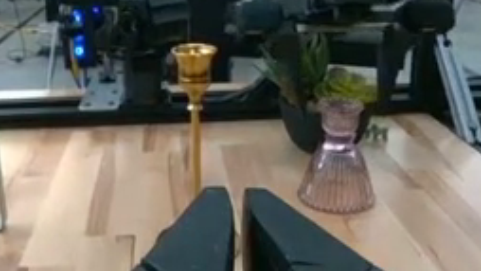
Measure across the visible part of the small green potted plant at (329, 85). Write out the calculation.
True size ≈ 8.1 cm
Edges: (280, 106), (357, 74)
Size in the image = √((357 − 280)² + (106 − 74)²) = 83 px
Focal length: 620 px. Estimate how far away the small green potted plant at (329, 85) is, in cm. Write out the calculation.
Depth = focal length × true size / size in the image = 620 × 8.1 / 83 = 60.5 cm
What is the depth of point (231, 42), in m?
0.916
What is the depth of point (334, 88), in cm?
57.7
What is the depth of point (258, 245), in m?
0.090
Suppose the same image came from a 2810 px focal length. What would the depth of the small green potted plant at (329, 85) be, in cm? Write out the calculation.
Depth = focal length × true size / size in the image = 2810 × 8.1 / 83 = 274.2 cm
